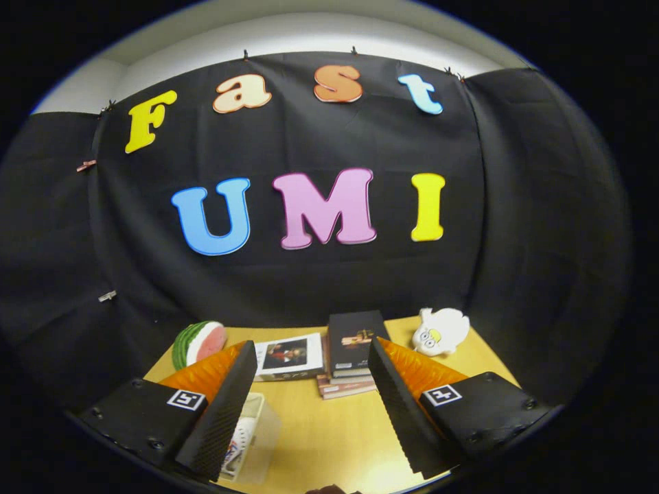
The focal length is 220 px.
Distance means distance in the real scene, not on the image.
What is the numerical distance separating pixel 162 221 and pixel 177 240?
12.5 centimetres

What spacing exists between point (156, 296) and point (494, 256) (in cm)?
167.8

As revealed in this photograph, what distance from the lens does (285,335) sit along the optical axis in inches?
31.16

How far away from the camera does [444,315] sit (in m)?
0.654

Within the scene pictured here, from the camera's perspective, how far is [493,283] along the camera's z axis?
88.4cm

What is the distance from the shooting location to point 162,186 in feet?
2.463

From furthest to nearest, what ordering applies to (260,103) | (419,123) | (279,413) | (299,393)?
(419,123) → (260,103) → (299,393) → (279,413)

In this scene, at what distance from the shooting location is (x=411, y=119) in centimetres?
78.5

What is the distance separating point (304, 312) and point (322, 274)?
22.4 cm

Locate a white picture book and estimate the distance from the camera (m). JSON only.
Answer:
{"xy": [289, 356], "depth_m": 0.589}

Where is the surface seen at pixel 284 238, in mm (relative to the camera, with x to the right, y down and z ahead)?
(-175, -39, 867)

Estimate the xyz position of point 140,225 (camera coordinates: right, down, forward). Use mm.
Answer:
(-844, -125, 746)

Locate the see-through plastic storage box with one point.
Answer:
[254,439]

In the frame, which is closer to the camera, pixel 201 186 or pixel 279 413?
pixel 279 413

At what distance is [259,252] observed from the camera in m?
0.870

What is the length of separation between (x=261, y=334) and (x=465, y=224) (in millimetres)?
1054

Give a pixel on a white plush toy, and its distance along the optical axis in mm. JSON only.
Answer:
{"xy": [441, 331], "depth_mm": 598}

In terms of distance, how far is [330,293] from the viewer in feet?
3.082

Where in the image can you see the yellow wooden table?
[327,439]

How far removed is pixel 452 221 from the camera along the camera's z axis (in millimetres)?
913
